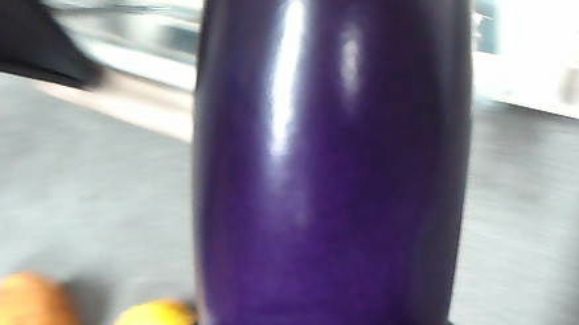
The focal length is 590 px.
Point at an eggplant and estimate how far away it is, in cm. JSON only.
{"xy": [335, 89], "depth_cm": 7.1}
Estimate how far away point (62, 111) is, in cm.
48.0
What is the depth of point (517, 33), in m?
0.311
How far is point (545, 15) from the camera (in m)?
0.290
